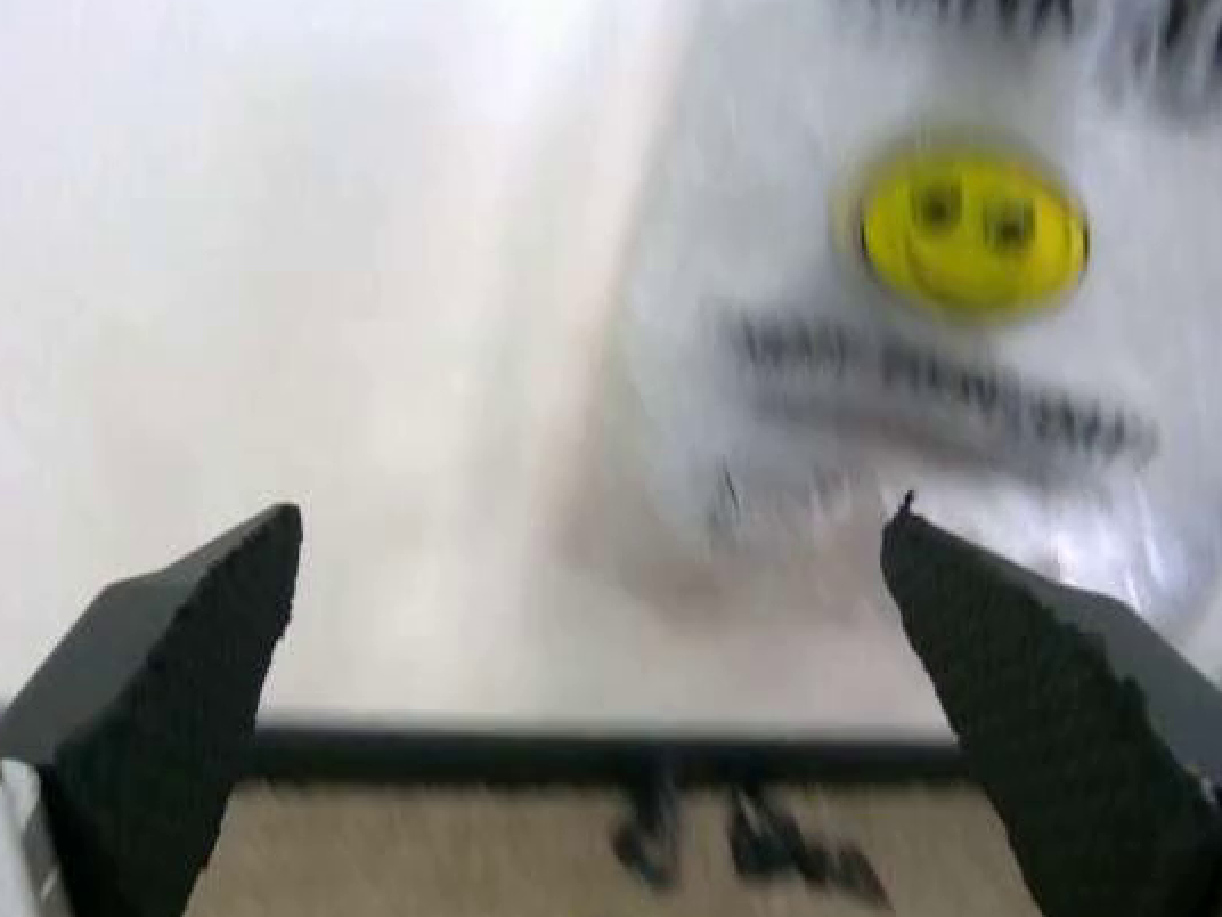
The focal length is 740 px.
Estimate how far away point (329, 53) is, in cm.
31.5
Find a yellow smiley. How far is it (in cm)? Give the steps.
Pixel: (965, 224)
Opposite edges: (858, 231), (1086, 231)
Size in the image = 1086 - 858 = 228 px
Physical size ≈ 10.5 cm
Distance from the camera = focal length · physical size / size in the image = 740 · 10.5 / 228 = 34.1 cm
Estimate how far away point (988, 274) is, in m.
0.368
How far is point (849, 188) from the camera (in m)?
0.352
